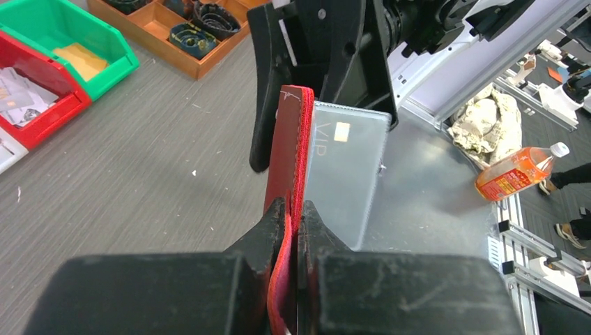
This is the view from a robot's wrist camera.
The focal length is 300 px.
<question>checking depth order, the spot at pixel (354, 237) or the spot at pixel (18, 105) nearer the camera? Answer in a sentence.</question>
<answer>The spot at pixel (354, 237) is closest.</answer>
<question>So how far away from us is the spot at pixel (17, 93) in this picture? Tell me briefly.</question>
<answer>About 473 mm.</answer>
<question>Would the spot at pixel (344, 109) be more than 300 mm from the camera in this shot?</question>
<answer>no</answer>
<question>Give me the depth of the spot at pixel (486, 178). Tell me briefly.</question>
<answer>Approximately 782 mm.</answer>
